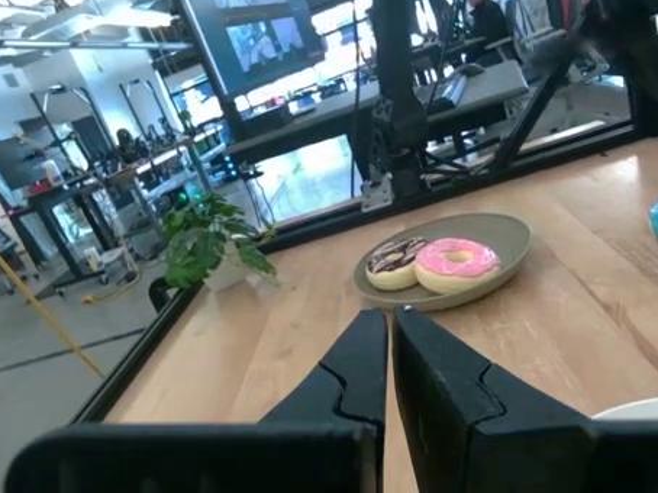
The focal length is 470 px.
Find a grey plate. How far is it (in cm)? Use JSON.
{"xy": [499, 231], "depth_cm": 53.3}
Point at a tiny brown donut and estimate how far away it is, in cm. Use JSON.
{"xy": [389, 266], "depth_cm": 51.7}
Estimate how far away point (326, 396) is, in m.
0.065
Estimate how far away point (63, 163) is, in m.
3.695
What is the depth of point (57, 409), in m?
2.164
